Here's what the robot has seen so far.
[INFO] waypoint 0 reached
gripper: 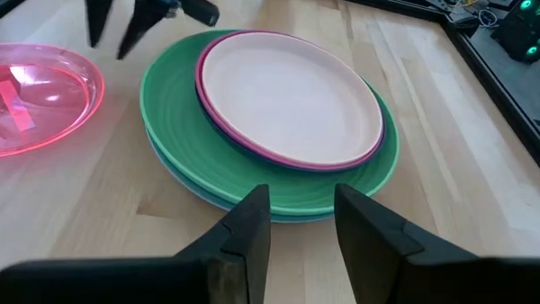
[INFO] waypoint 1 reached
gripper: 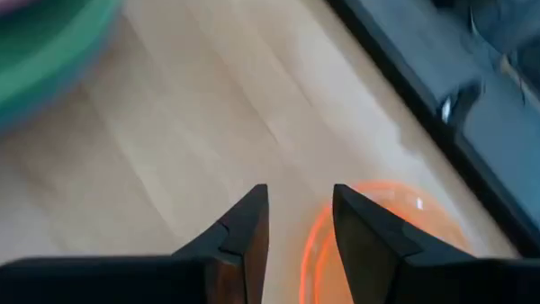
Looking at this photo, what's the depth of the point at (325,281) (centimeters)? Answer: 18.8 centimeters.
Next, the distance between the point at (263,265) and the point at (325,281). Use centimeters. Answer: 12.0 centimeters.
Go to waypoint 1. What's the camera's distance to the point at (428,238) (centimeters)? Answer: 6.5 centimeters.
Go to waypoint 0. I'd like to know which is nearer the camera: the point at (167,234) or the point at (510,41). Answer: The point at (167,234).
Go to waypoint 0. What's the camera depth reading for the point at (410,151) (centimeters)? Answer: 35.1 centimeters.
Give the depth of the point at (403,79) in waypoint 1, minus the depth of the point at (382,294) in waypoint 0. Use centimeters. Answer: 22.9 centimeters.
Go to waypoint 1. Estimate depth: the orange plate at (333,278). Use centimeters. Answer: 19.1 centimeters.
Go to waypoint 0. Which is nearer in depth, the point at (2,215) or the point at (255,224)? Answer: The point at (255,224).
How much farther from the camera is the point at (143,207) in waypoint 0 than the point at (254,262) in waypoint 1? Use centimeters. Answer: 17.1 centimeters.
